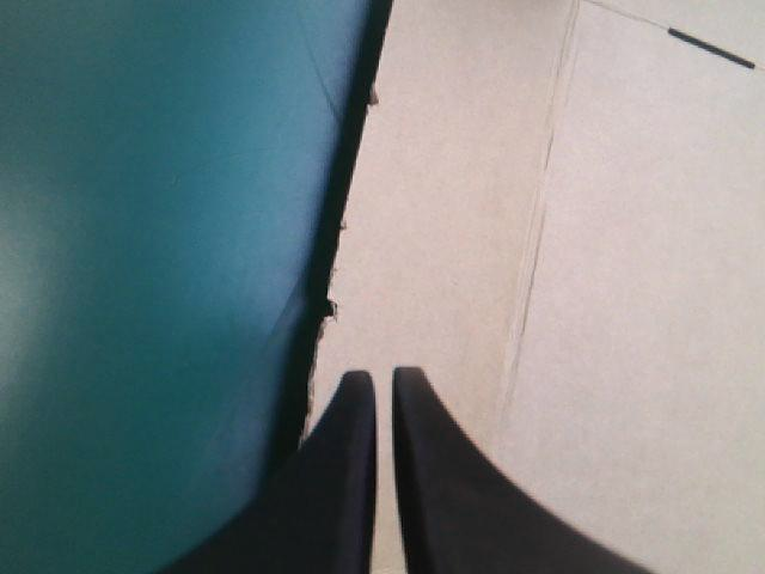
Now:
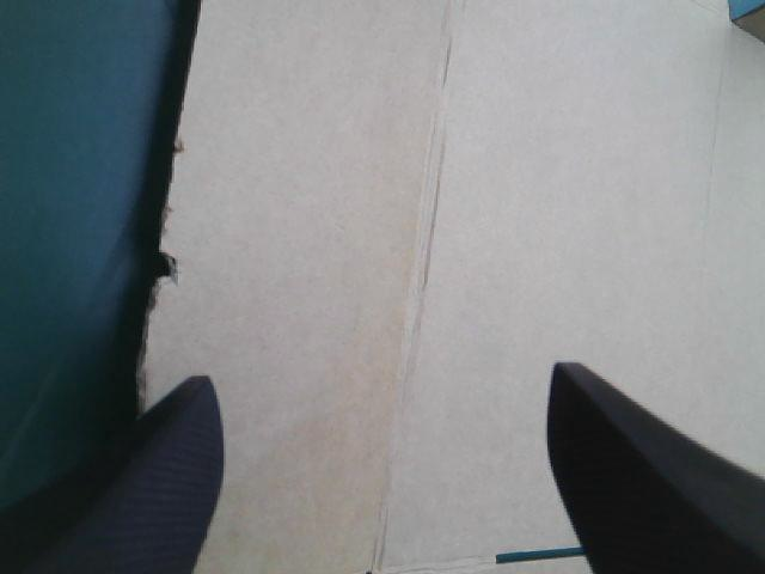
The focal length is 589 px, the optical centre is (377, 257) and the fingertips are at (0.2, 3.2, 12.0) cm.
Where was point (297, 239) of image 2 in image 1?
[421, 292]
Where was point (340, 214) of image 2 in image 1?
[454, 273]
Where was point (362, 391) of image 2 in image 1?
[466, 414]
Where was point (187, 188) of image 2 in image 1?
[346, 254]
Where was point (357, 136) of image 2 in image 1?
[471, 213]
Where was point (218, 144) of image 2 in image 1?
[369, 222]
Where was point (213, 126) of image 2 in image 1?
[367, 210]
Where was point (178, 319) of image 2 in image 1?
[337, 347]
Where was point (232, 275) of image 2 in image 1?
[373, 317]
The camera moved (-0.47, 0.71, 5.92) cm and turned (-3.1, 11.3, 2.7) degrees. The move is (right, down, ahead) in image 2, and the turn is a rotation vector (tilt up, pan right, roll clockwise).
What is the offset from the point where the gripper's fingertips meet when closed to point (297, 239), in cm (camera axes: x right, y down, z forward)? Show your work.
In image 1: (421, 292)
Lens distortion: small
With the camera's turn undone = (421, 292) rotated by (3.1, -11.3, -2.7) degrees = (305, 261)
Shift in y = 261 - 239 = 22 px
Pixels from centre = 261 - 257 = 4 px
Depth = (focal length * move down - pixels from centre * move ahead) / shift = (589 * 0.71 - 4 * 5.92) / 22 = (418.19 - 23.68) / 22 = 394.51 / 22 = 17.9 cm
Right of the camera = (x - centre x) * depth / focal length = (297 - 377) * 17.9 / 589 = -2.4 cm
Down from the camera = (y - centre y) * depth / focal length = (239 - 257) * 17.9 / 589 = -0.5 cm
Offset = (right, down, depth) - fingertips = (-2.4, -0.5, 17.9) - (0.2, 3.2, 12.0) = (-2.6, -3.7, 5.9) cm
Between the fingers? no
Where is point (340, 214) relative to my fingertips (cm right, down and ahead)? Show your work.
In image 1: (454, 273)
Lens distortion: small
With the camera's turn undone = (454, 273) rotated by (3.1, -11.3, -2.7) degrees = (337, 240)
Shift in y = 240 - 214 = 26 px
Pixels from centre = 240 - 257 = -17 px
Depth = (focal length * move down - pixels from centre * move ahead) / shift = (589 * 0.71 - (-17) * 5.92) / 26 = (418.19 - (-100.64)) / 26 = 518.83 / 26 = 20.0 cm
Right of the camera = (x - centre x) * depth / focal length = (340 - 377) * 20.0 / 589 = -1.3 cm
Down from the camera = (y - centre y) * depth / focal length = (214 - 257) * 20.0 / 589 = -1.5 cm
Offset = (right, down, depth) - fingertips = (-1.3, -1.5, 20.0) - (0.2, 3.2, 12.0) = (-1.5, -4.7, 8.0) cm
Between the fingers? no
